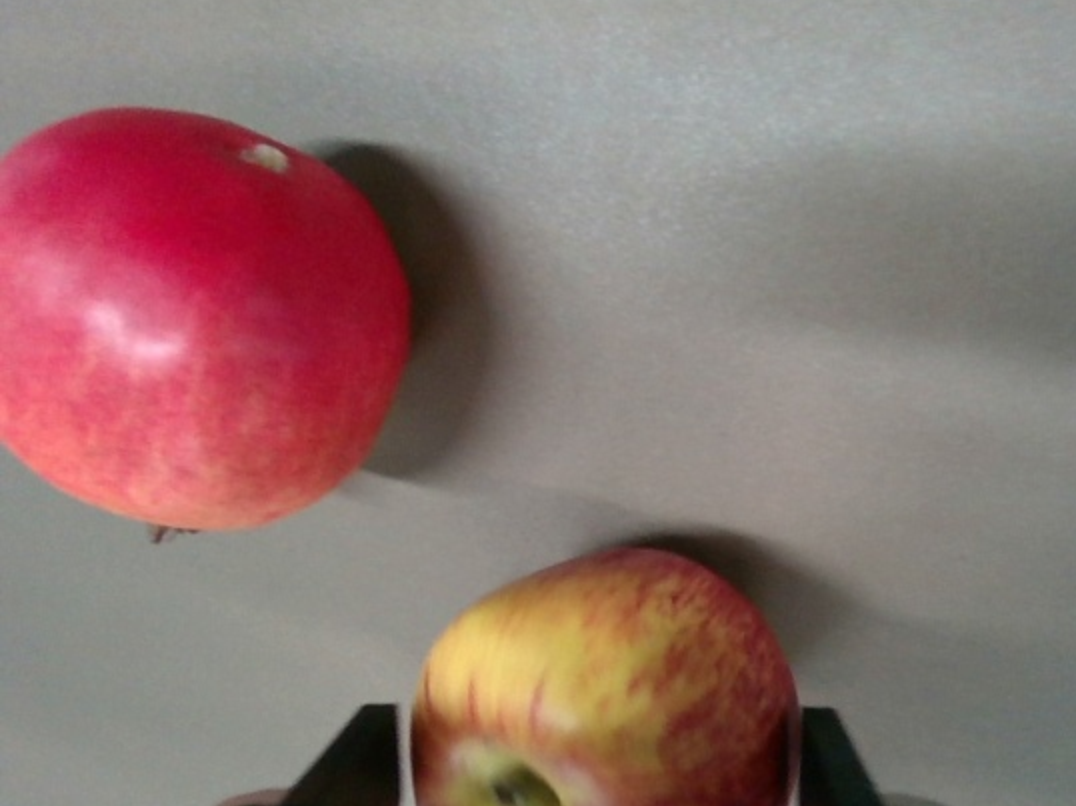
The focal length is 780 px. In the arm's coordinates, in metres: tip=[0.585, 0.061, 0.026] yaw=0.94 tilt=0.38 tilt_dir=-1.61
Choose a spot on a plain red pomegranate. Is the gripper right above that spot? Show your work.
Plain red pomegranate: at (191, 317)
Going straight down, the gripper lands at: (597, 757)
Offset right in the picture ~ -0.050 m
Offset up in the picture ~ 0.096 m
Picture right, in the arm's axes = (cos(yaw), sin(yaw)) = (cos(0.94), sin(0.94)) = (0.590, 0.808)
Picture up, in the arm's axes = (-sin(yaw), cos(yaw)) = (-0.808, 0.590)
Move = offset right * picture right + offset up * picture up = -0.050 * (0.590, 0.808) + 0.096 * (-0.808, 0.590) = (-0.107, 0.016) m
New position = tip + move = (0.585, 0.061) + (-0.107, 0.016) = (0.478, 0.077) m
Length of the move = sqrt((-0.107)**2 + 0.016**2) = 0.108 m
Lined up (within 0.02 m)? 0.108 >= 0.02, so no
